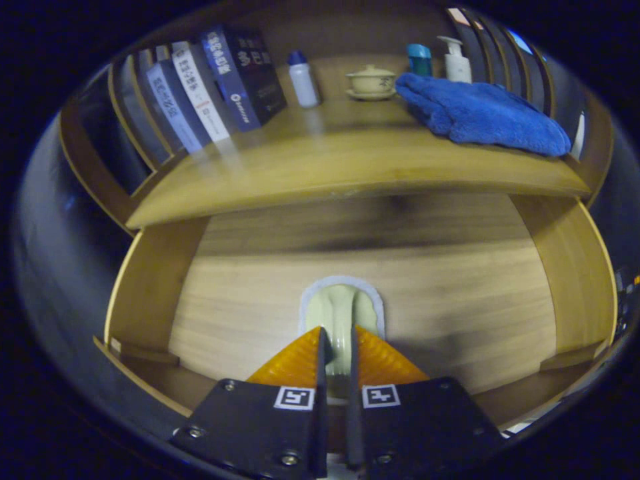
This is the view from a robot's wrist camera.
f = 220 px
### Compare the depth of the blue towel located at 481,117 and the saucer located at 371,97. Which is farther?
Farther: the saucer

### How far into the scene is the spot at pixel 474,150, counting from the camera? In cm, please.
14 cm.

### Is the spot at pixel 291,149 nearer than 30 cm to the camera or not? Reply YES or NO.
YES

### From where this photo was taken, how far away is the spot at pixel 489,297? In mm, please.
Somewhere near 173 mm.

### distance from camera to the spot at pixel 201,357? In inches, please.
The spot at pixel 201,357 sits about 8 in away.

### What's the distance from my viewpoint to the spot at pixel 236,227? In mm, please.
Roughly 329 mm from the viewpoint.

